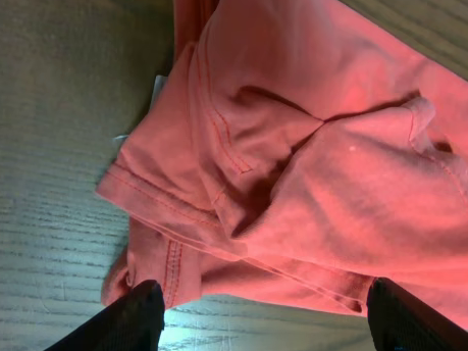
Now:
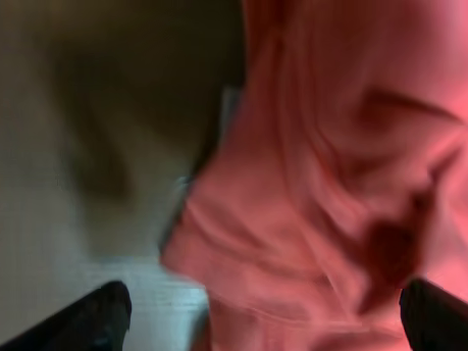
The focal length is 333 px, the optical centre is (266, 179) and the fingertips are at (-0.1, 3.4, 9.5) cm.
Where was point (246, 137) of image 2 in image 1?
[166, 106]
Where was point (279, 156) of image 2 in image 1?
[188, 121]
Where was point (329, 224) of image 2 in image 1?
[221, 176]
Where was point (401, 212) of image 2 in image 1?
[271, 173]
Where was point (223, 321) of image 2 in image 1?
[137, 233]
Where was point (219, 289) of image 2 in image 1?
[138, 211]
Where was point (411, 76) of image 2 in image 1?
[275, 81]
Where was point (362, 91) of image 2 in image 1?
[243, 86]
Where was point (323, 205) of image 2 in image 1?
[217, 162]
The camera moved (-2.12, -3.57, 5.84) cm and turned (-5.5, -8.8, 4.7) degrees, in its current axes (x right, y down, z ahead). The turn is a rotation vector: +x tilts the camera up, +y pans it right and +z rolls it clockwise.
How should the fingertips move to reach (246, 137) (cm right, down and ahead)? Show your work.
Same point in image 1: (166, 106)
Lens distortion: small
Without the rotation = (166, 106) rotated by (5.5, 8.8, -4.7) degrees = (211, 81)
Disparity in y = 81 − 137 = -56 px
Pixels from centre = 81 − 179 = -98 px
Depth = (focal length × move down − pixels from centre × move ahead) / disparity = (333 × (-3.57) − (-98) × 5.84) / (-56) = (-1188.81 − (-572.32)) / (-56) = -616.49 / (-56) = 11.0 cm
Right of the camera = (x − centre x) × depth / focal length = (246 − 266) × 11.0 / 333 = -0.7 cm
Down from the camera = (y − centre y) × depth / focal length = (137 − 179) × 11.0 / 333 = -1.4 cm
From the fingertips = (right, down, depth) − fingertips = (-0.7, -1.4, 11.0) − (-0.1, 3.4, 9.5) = (-0.6, -4.8, 1.5) cm
If I closed now, would that point be between the fingertips? no
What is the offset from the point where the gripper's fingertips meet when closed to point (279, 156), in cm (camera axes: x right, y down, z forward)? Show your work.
Same point in image 1: (188, 121)
Lens distortion: small
Without the rotation = (188, 121) rotated by (5.5, 8.8, -4.7) degrees = (234, 94)
Disparity in y = 94 − 156 = -62 px
Pixels from centre = 94 − 179 = -85 px
Depth = (focal length × move down − pixels from centre × move ahead) / disparity = (333 × (-3.57) − (-85) × 5.84) / (-62) = (-1188.81 − (-496.4)) / (-62) = -692.41 / (-62) = 11.2 cm
Right of the camera = (x − centre x) × depth / focal length = (279 − 266) × 11.2 / 333 = 0.4 cm
Down from the camera = (y − centre y) × depth / focal length = (156 − 179) × 11.2 / 333 = -0.8 cm
From the fingertips = (right, down, depth) − fingertips = (0.4, -0.8, 11.2) − (-0.1, 3.4, 9.5) = (0.5, -4.2, 1.7) cm
If I closed now, would that point be between the fingertips? no
